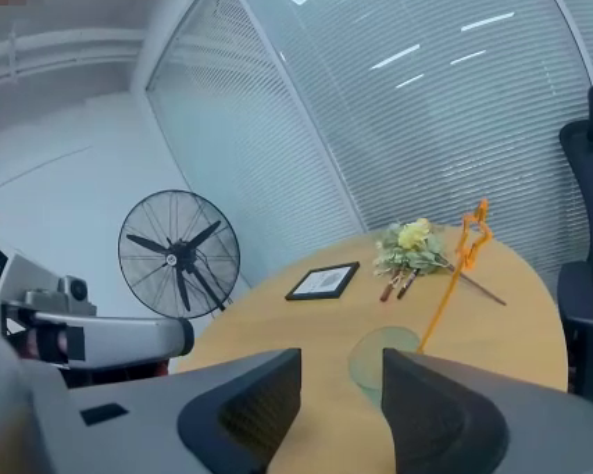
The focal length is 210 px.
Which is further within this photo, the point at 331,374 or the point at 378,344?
the point at 331,374

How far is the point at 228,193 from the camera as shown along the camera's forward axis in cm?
133.0

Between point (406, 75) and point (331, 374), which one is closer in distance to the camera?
point (331, 374)

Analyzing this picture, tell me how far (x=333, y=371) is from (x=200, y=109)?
1458 mm

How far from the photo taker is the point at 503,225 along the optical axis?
0.576 metres

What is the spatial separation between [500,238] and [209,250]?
154.0cm

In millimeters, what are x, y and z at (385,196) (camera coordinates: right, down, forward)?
(370, -175, 826)

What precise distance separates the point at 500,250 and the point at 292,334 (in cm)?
49.1

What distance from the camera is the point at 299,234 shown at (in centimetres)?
116.3

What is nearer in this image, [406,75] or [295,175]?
[406,75]

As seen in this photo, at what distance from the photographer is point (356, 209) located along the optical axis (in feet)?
2.998

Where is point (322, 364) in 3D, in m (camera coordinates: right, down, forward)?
(0.039, 0.222, 0.328)

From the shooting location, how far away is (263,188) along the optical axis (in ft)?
3.797

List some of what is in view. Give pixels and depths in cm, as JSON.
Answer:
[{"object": "cup", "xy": [367, 360], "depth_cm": 18.0}]

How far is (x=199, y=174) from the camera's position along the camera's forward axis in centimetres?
140.8

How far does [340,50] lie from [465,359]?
1.007 m

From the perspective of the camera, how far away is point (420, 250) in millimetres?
383

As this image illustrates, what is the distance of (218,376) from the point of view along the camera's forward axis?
6.8 cm
